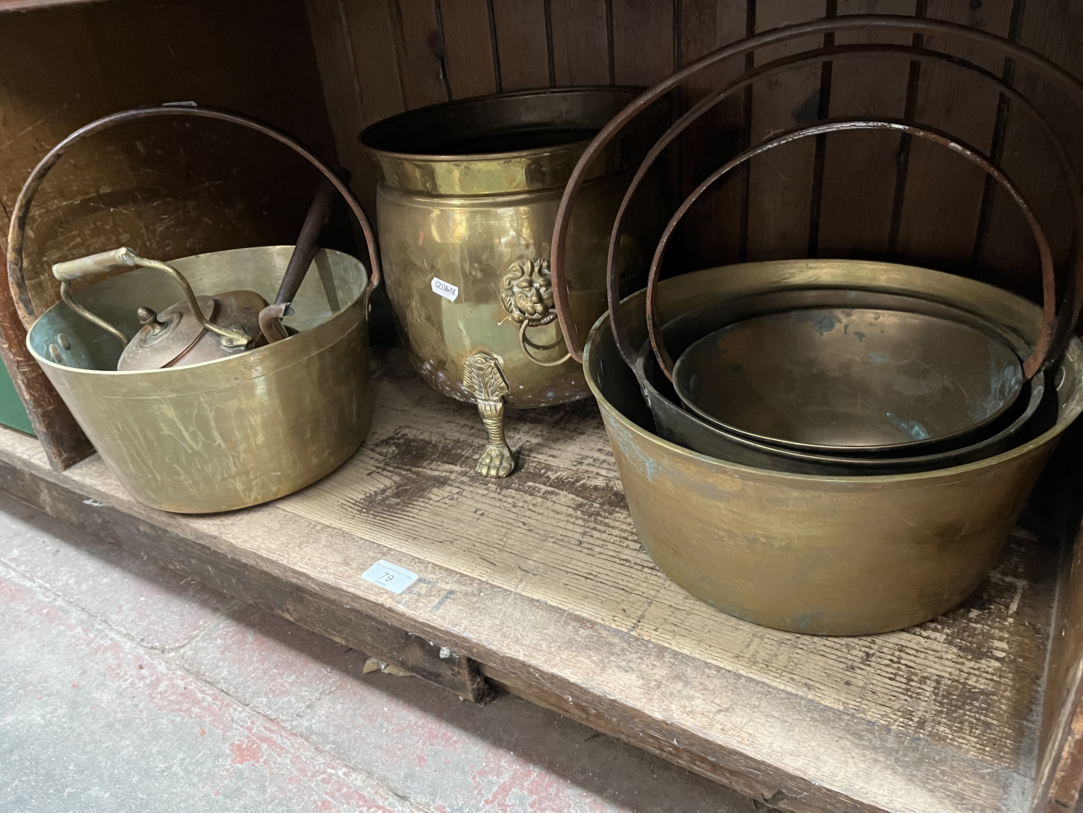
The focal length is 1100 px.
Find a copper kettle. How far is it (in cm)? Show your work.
Position in the image: (203, 313)
Edge pixels: (81, 316), (311, 263)
Size in the image = √((311 − 81)² + (316 − 263)²) = 236 px
Actual size ≈ 19.6 cm
Depth = focal length × actual size / size in the image = 1100 × 19.6 / 236 = 91.4 cm
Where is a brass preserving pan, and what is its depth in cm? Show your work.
Position in the image: (226, 396)
Edge pixels: (9, 246), (360, 441)
Size in the image = √((360 − 9)² + (441 − 246)²) = 402 px
Actual size ≈ 33.5 cm
Depth = focal length × actual size / size in the image = 1100 × 33.5 / 402 = 91.7 cm
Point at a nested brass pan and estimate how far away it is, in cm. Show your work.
Position in the image: (848, 371)
Edge pixels: (660, 364), (1050, 345)
Size in the image = √((1050 − 660)² + (364 − 345)²) = 390 px
Actual size ≈ 32.1 cm
Depth = focal length × actual size / size in the image = 1100 × 32.1 / 390 = 90.5 cm
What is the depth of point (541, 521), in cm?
90.3
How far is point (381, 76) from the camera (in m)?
1.133
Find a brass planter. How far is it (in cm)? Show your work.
Position in the image: (500, 241)
Edge pixels: (478, 468), (530, 91)
Size in the image = √((530 − 478)² + (468 − 91)²) = 381 px
Actual size ≈ 30.9 cm
Depth = focal length × actual size / size in the image = 1100 × 30.9 / 381 = 89.2 cm
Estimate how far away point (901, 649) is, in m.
0.747
